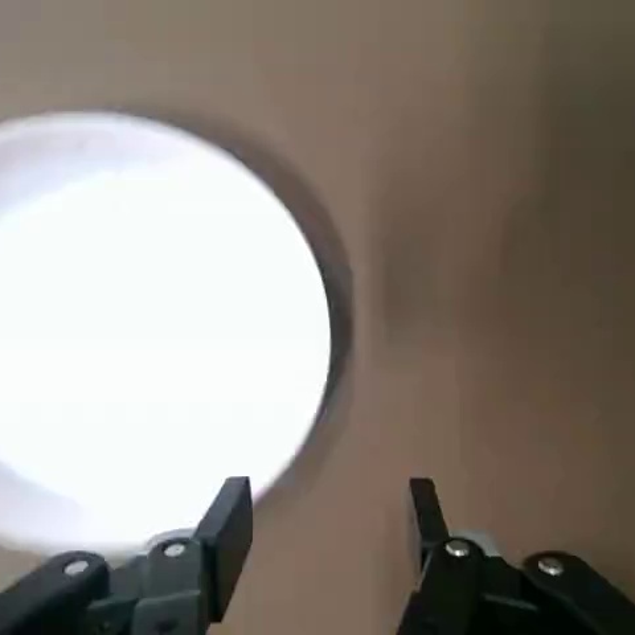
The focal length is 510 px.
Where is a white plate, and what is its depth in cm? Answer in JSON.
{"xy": [135, 331], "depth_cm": 23.3}
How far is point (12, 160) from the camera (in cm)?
20.9
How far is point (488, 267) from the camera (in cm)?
27.5
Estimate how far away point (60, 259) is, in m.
0.22
